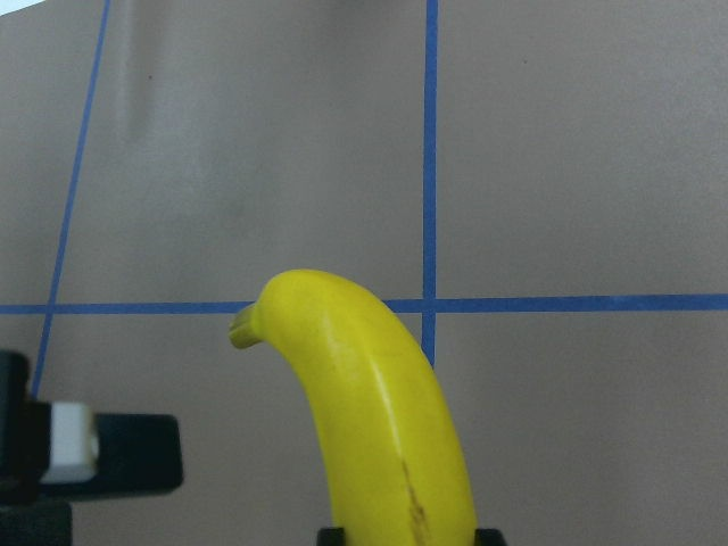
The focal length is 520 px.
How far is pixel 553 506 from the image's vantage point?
0.326 m

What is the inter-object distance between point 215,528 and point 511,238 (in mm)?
318

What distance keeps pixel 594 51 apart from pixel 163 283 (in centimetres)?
40.8

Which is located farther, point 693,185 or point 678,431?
point 693,185

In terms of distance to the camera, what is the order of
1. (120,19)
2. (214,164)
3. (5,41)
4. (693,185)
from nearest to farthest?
1. (693,185)
2. (214,164)
3. (120,19)
4. (5,41)

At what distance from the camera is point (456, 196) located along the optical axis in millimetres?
397

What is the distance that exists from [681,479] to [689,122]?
0.226 m

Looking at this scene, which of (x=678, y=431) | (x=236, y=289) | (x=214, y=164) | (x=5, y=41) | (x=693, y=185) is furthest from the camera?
(x=5, y=41)

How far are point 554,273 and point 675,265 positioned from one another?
72 mm

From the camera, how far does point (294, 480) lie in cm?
39.5

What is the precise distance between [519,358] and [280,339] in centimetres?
21.2

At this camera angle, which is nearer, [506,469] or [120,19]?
[506,469]

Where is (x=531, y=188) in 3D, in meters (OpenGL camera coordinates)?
(0.120, 0.059, -0.376)

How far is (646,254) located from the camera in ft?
1.109

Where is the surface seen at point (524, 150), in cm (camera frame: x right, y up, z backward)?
(11.7, 8.8, -38.4)

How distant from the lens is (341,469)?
15.3 centimetres

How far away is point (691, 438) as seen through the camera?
307mm

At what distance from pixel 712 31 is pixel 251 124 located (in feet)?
1.207

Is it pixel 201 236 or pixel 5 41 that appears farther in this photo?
pixel 5 41

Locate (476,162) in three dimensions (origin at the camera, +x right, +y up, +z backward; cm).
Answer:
(8.4, 8.2, -39.7)

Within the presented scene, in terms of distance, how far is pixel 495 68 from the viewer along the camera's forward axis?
1.338ft

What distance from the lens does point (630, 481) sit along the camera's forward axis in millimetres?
314

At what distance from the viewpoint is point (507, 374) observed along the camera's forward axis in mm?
354
